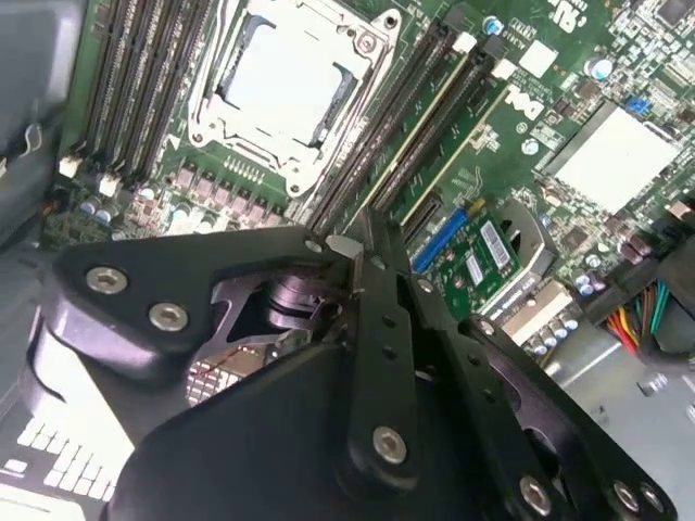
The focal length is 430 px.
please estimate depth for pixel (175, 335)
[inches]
2.7

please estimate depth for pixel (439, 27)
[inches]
7.0

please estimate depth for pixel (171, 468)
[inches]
2.1

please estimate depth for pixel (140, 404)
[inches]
2.6

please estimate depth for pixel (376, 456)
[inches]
2.4

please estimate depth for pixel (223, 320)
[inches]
3.7

